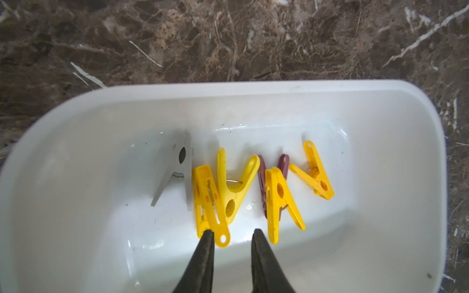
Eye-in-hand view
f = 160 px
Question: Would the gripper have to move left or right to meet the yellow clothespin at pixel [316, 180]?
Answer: right

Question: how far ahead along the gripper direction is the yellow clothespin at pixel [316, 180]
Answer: 5.8 centimeters

